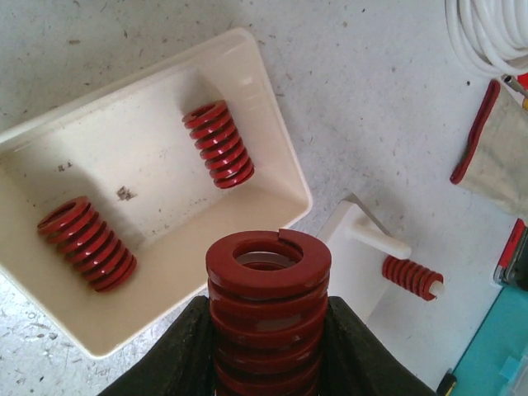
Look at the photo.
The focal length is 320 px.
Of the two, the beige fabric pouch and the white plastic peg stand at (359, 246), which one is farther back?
The beige fabric pouch.
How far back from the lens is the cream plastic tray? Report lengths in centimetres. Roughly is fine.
Estimated at 20 centimetres.
